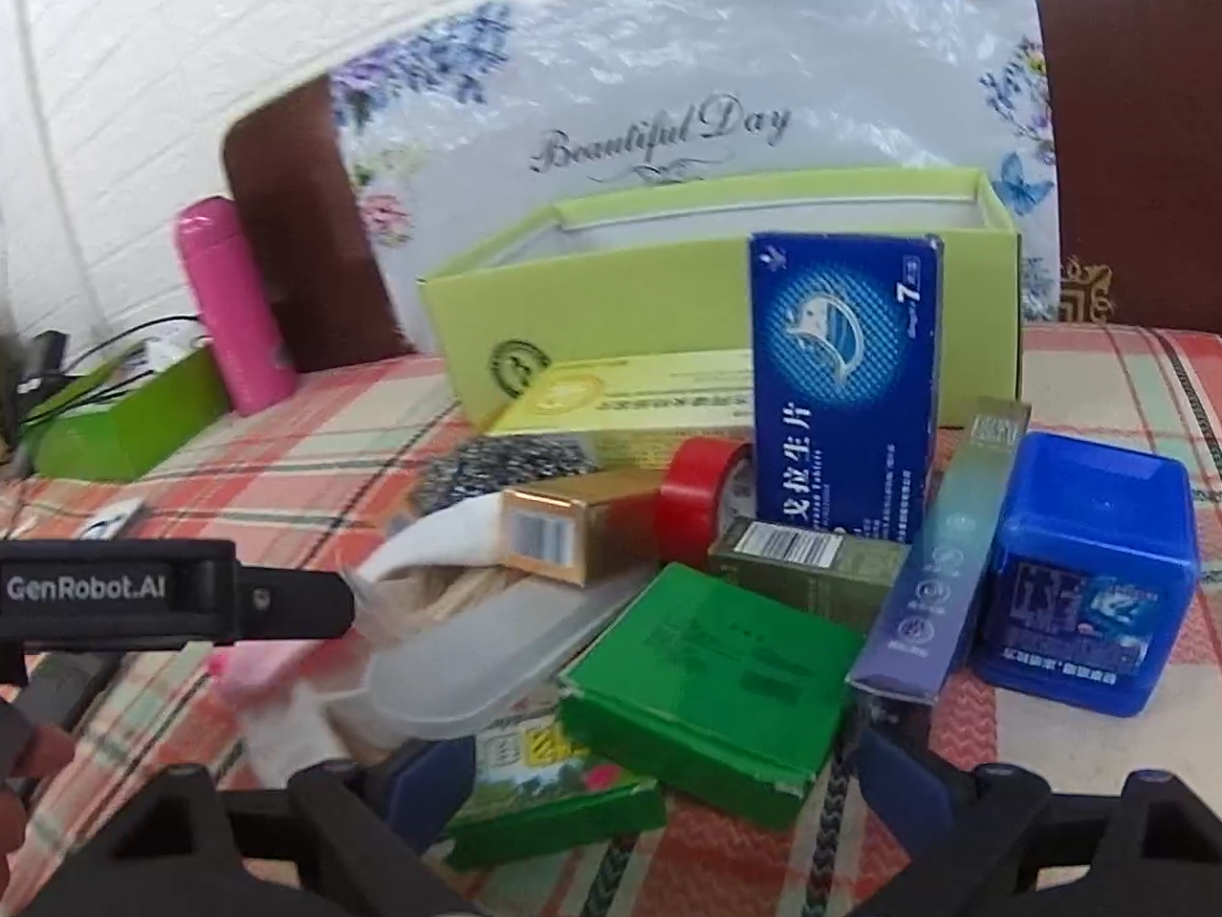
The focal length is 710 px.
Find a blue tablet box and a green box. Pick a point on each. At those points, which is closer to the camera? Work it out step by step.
Blue tablet box: at (844, 309), depth: about 18.9 cm
Green box: at (717, 693), depth: about 16.4 cm
Comparison: 16.4 < 18.9
Answer: green box
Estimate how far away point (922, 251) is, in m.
0.171
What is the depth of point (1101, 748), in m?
0.161
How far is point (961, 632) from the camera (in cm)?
16.0
